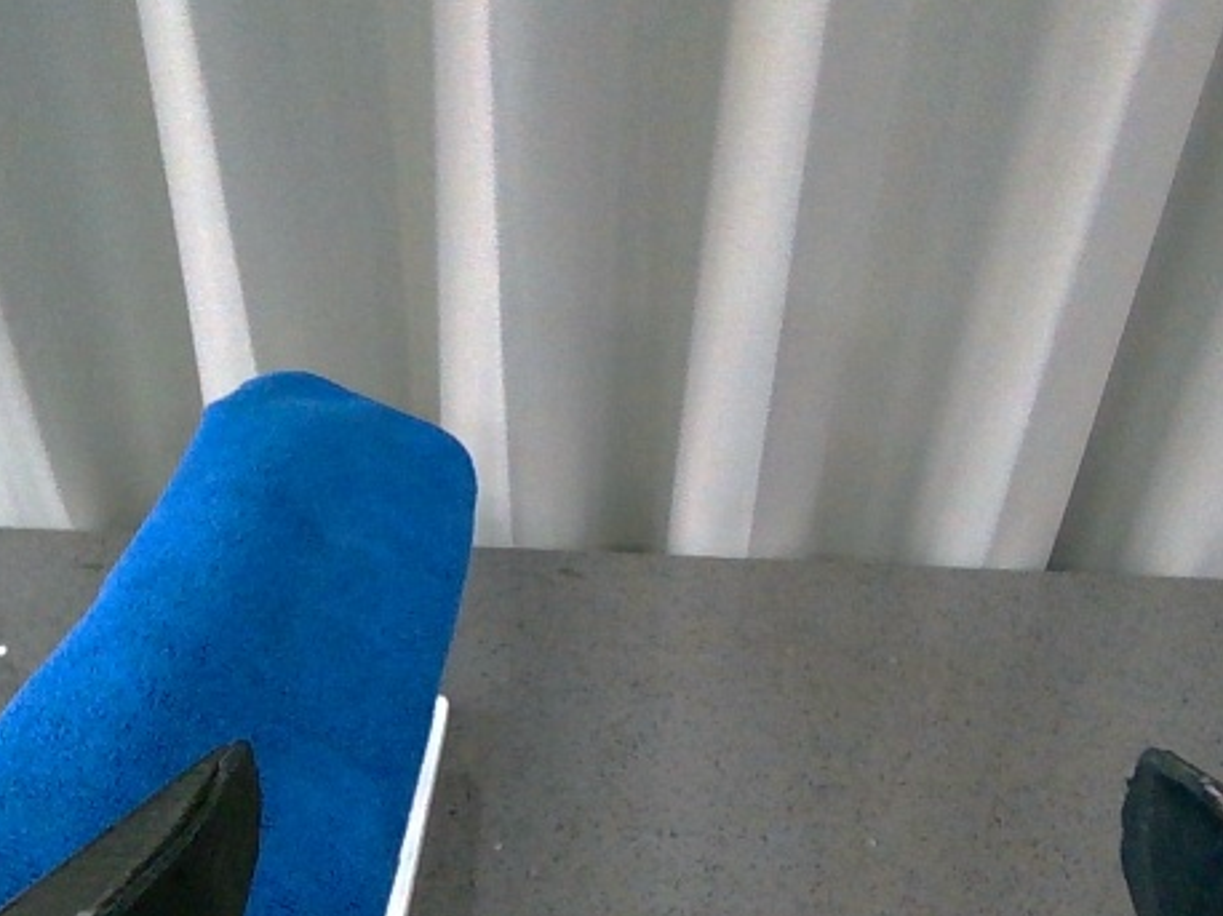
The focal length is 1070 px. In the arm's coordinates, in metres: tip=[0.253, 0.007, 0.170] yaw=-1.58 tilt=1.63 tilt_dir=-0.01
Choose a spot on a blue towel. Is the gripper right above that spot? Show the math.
Blue towel: pixel (279, 604)
Where the gripper would land: below the image
Gap right in the image ~ -0.099 m
Gap up in the image ~ 0.204 m
Image right, in the arm's axes = (cos(yaw), sin(yaw)) = (cos(-1.58), sin(-1.58)) = (-0.009, -1.000)
Image up, in the arm's axes = (-sin(yaw), cos(yaw)) = (1.000, -0.009)
Move = gap right * image right + gap up * image up = -0.099 * (-0.009, -1.000) + 0.204 * (1.000, -0.009) = (0.205, 0.097) m
Goal = tip + move = (0.253, 0.007) + (0.205, 0.097) = (0.458, 0.104) m
Length of the move = sqrt(0.205**2 + 0.097**2) = 0.227 m
Lined up (within 0.02 m)? 0.227 >= 0.02, so no
